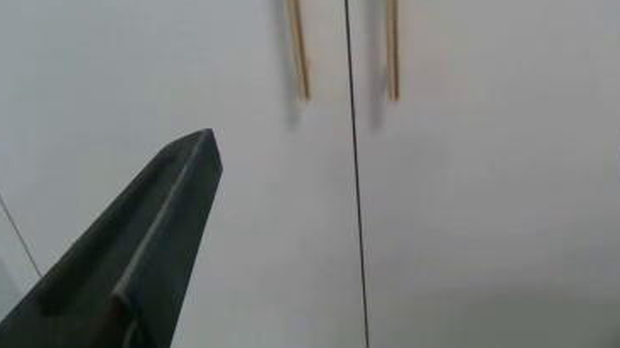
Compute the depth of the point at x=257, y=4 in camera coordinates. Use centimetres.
48.0 cm
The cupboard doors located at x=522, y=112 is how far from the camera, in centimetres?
50.4 cm
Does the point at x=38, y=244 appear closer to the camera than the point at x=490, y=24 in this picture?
Nope
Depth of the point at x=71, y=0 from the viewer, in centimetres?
50.1 cm
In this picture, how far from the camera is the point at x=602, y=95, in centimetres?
48.2 cm
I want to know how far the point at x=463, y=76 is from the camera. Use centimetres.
49.2 cm
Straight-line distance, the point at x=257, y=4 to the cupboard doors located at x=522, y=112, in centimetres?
26.5 cm
